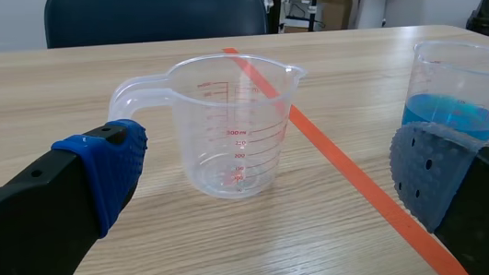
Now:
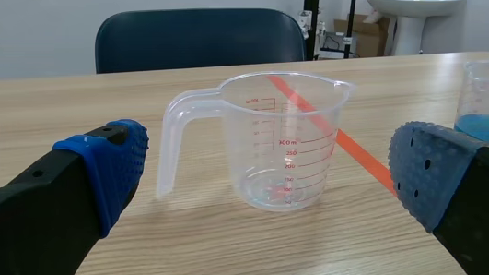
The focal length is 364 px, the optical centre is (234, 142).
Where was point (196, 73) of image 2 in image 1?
[153, 48]
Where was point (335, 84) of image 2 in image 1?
[287, 69]
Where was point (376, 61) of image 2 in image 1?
[336, 35]
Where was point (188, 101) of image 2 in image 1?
[134, 88]
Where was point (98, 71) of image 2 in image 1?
[49, 46]
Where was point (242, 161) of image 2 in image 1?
[192, 150]
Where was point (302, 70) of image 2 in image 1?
[261, 46]
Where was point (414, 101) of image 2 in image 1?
[371, 78]
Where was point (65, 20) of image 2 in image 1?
out of view
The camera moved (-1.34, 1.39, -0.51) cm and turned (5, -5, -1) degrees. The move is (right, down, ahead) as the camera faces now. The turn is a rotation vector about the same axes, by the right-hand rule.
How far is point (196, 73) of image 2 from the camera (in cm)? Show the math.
Match in image 1: (153, 48)
Lens distortion: small
With the camera's turn undone = (153, 48) rotated by (-5, 5, 1) degrees = (188, 81)
Disparity in x = 188 - 196 = -8 px, too small to triangulate
Depth: about 61.0 cm
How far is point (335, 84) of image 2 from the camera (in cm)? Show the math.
Match in image 1: (287, 69)
Lens distortion: small
With the camera's turn undone = (287, 69) rotated by (-5, 5, 1) degrees = (320, 102)
Disparity in y = 102 - 84 = 18 px
Pixels from centre = 102 - 142 = -40 px
Depth = (focal length * move down - pixels from centre * move ahead) / disparity = (364 * 1.39 - (-40) * (-0.51)) / 18 = (505.96 - 20.4) / 18 = 485.56 / 18 = 27.0 cm
